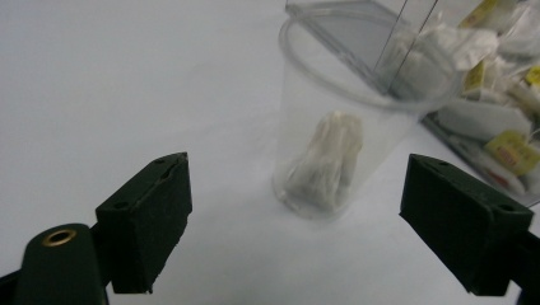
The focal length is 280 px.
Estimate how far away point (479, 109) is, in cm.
18.9
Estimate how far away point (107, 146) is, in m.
0.176
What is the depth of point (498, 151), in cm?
18.9
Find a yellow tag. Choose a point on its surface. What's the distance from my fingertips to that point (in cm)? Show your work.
Where the fingertips would meet: pixel (293, 171), depth ≈ 11.4 cm
Yellow tag: pixel (516, 155), depth ≈ 17.9 cm
Forward = object depth - fingertip depth = 17.9 - 11.4 = 6.5 cm
Right of the fingertips ≈ 15.1 cm
Down from the fingertips ≈ -0.6 cm
Distance = √(forward² + right² + down²) = √(6.5² + 15.1² + (-0.6)²) = 16.5 cm
